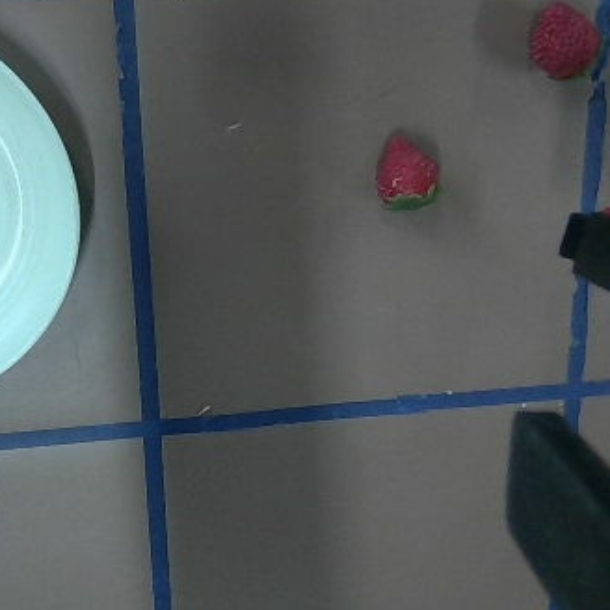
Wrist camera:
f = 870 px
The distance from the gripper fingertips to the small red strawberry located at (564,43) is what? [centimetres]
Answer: It's 32.7 centimetres.
